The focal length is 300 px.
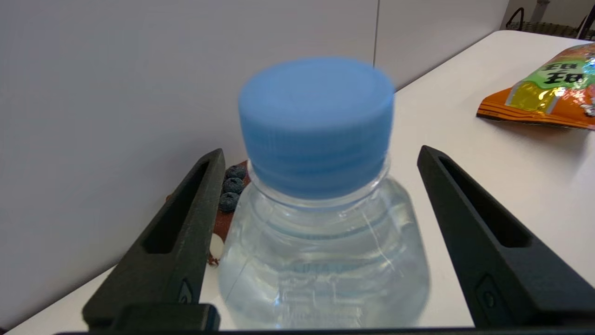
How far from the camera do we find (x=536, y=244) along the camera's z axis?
0.247 feet

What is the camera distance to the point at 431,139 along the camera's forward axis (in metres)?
0.332

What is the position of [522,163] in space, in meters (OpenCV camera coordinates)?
(0.215, -0.008, 0.290)

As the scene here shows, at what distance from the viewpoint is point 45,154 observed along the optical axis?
0.182 metres

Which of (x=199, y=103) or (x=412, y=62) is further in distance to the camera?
(x=412, y=62)

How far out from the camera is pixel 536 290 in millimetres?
65

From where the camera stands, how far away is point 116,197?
224mm

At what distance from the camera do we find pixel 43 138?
0.583 ft

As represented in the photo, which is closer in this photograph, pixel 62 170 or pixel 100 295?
pixel 100 295

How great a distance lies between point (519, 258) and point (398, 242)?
0.156m

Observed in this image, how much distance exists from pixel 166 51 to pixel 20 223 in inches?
5.71

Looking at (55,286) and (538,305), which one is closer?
(538,305)

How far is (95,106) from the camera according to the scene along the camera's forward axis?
7.41 inches

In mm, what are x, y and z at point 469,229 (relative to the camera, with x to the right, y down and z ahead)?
(50, 17, 89)

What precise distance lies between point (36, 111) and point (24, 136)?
0.016 metres

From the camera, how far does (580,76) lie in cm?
30.5

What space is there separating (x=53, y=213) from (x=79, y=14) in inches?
5.05

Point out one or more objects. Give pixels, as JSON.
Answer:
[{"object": "soda water", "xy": [320, 251]}]
